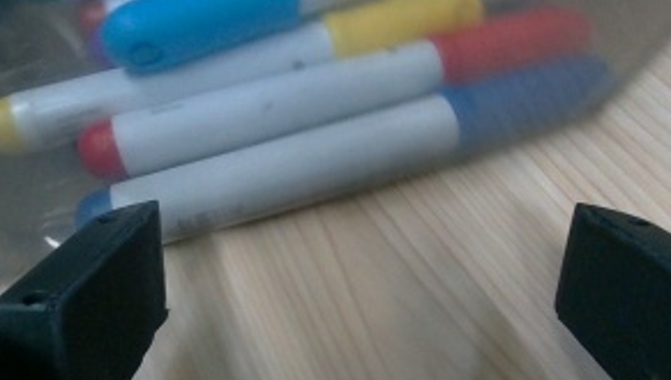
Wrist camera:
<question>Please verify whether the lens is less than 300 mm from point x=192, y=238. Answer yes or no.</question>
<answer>Yes</answer>
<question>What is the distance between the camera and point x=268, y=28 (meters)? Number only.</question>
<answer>0.123</answer>
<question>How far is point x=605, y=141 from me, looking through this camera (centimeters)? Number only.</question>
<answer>14.3</answer>
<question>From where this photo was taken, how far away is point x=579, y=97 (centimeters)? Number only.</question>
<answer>14.8</answer>
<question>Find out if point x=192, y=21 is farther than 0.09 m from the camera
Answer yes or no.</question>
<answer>Yes</answer>
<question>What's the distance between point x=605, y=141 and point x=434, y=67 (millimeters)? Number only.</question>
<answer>53</answer>
